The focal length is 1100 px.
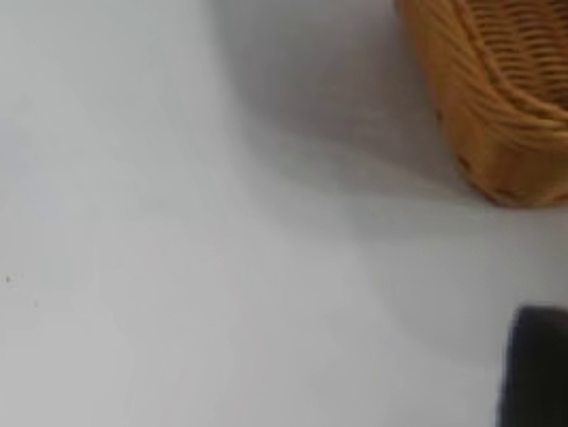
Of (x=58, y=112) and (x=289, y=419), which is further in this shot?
(x=58, y=112)

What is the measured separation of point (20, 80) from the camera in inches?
18.83

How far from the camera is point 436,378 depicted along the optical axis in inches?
16.71

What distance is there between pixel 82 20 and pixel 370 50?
136 millimetres

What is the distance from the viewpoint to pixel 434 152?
49.0 centimetres

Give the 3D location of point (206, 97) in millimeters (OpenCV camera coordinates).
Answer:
(-35, -52, 489)

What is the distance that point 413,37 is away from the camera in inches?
19.05

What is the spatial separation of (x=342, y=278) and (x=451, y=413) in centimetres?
6.6

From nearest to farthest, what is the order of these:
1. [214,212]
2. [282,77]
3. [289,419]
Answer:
[289,419] → [214,212] → [282,77]

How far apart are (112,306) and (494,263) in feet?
0.510

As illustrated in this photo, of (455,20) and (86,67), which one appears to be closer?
(455,20)

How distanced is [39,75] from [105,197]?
0.073 metres

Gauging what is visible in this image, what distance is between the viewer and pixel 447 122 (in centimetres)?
46.0

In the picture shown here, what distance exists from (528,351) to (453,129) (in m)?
0.339

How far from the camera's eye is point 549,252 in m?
0.468

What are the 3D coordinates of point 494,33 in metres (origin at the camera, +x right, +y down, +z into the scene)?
(0.096, -0.084, 0.523)

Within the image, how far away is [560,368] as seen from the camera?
0.110 meters

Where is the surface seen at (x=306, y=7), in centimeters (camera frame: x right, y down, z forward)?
(1.1, -9.9, 53.2)

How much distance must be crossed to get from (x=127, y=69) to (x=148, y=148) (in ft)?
0.152

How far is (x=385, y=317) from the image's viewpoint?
0.437 meters

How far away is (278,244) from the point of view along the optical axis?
449 mm

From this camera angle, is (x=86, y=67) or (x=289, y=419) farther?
(x=86, y=67)

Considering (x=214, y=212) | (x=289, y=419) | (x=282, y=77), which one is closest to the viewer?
(x=289, y=419)
